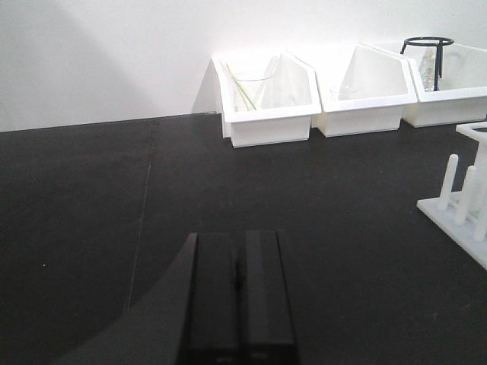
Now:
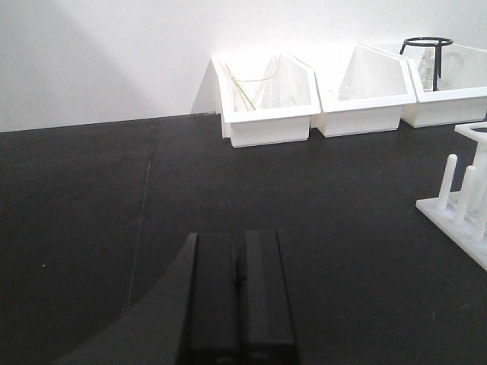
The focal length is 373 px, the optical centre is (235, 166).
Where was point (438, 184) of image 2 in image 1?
[439, 184]
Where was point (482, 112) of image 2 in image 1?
[483, 112]
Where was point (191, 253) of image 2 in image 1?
on the gripper
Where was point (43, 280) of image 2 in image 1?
[43, 280]
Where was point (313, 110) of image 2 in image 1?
[314, 110]
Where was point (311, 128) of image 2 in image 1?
[312, 128]
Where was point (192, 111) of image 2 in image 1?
[192, 111]
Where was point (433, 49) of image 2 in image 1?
[434, 48]
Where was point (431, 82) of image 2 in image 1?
[431, 82]
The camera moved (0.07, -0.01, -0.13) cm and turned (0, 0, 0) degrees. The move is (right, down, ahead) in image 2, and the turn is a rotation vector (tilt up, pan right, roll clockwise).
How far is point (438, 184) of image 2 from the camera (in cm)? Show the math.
Match in image 1: (439, 184)
Lens distortion: small
Corrected for the turn = (439, 184) rotated by (0, 0, 0) degrees = (439, 184)
Shift in x = 439 − 438 = 1 px, too small to triangulate
Estimated depth ≈ 48.6 cm
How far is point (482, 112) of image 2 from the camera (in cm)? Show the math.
Match in image 1: (483, 112)
Lens distortion: small
Corrected for the turn = (483, 112) rotated by (0, 0, 0) degrees = (483, 112)
Shift in x = 483 − 482 = 1 px, too small to triangulate
Estimated depth ≈ 65.5 cm
